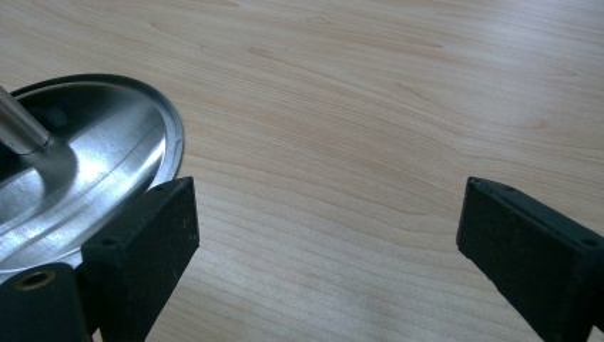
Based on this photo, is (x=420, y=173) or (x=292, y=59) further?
(x=292, y=59)

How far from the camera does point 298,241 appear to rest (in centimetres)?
15.4

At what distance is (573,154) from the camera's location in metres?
0.188

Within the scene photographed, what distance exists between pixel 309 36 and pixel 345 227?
0.533 feet

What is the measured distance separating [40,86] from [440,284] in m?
0.266

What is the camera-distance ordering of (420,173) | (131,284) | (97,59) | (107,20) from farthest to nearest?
1. (107,20)
2. (97,59)
3. (420,173)
4. (131,284)

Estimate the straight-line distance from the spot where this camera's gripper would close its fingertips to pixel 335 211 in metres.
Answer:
0.054

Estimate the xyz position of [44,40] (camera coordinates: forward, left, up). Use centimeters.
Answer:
(23.4, 19.5, 10.0)

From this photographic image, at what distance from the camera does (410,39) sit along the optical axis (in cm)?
24.7

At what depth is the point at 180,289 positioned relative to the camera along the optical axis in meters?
0.140

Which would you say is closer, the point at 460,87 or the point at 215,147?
the point at 215,147

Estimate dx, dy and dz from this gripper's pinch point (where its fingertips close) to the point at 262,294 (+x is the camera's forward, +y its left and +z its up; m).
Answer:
(0.028, 0.026, -0.047)

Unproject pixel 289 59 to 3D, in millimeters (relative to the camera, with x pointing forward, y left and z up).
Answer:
(230, 8, 84)

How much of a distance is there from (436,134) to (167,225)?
170 mm

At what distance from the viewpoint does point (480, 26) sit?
0.261m

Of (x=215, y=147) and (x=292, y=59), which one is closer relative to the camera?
(x=215, y=147)

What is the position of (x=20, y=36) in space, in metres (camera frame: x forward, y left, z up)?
(0.237, 0.215, 0.104)

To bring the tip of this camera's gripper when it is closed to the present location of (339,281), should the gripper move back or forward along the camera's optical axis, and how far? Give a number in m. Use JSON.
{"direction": "forward", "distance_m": 0.032}

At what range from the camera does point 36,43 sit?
0.232 meters

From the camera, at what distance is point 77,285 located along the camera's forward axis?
0.059 metres

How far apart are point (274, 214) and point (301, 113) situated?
0.073m

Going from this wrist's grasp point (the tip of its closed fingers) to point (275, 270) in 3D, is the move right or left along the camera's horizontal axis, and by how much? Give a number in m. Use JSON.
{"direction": "left", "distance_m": 0.021}

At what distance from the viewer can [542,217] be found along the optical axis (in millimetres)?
70

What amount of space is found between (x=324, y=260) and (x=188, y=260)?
0.074m

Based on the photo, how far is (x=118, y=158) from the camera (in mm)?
173

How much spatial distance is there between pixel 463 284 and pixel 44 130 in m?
0.229

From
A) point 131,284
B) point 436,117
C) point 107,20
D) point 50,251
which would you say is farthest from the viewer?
point 107,20
